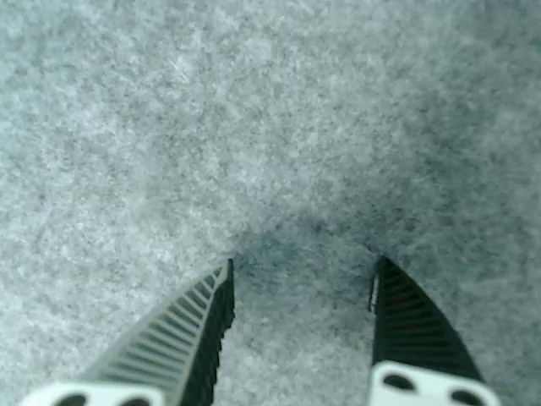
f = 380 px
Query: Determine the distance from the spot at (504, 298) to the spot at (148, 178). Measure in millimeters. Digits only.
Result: 117
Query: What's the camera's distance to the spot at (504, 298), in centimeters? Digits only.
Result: 12.0
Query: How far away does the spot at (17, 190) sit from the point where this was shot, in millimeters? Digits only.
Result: 122
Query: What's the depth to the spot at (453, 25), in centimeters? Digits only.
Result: 10.2
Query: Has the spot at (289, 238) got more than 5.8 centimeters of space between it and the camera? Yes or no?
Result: Yes
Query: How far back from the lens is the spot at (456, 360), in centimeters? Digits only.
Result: 8.4
